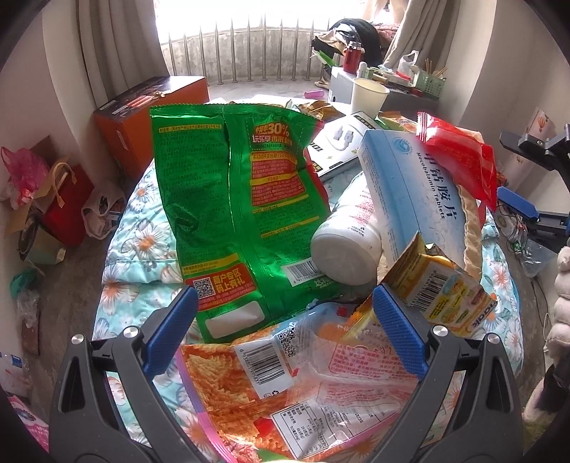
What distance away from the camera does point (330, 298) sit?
7.52 inches

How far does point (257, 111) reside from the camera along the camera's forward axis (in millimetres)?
195

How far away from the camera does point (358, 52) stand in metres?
0.855

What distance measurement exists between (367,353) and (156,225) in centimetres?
25.1

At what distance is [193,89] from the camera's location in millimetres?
765

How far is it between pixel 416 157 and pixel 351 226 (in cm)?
8.0

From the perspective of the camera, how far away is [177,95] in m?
0.709

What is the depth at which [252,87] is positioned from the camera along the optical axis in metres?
1.768

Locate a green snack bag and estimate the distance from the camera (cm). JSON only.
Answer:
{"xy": [235, 214], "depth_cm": 20.8}

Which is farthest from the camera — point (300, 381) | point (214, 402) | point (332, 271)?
point (332, 271)

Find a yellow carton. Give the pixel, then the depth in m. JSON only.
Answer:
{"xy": [445, 292], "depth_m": 0.094}

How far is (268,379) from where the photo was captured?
14.3 centimetres

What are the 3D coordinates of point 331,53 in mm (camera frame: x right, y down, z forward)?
(326, -1278, 1217)

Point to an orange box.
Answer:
(150, 118)

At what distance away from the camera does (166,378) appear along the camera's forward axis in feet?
0.477

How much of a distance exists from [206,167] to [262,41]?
7.283 feet

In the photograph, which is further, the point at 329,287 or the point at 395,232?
the point at 329,287

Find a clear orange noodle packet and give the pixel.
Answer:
(267, 374)

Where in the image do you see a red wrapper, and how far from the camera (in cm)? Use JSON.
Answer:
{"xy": [456, 153], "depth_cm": 13.5}

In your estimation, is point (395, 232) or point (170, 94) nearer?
point (395, 232)

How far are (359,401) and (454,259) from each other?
12.7 cm

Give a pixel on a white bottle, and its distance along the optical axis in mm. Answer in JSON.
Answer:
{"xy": [346, 249], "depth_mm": 166}

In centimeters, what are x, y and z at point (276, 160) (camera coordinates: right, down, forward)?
(-1.1, -6.9, 22.4)
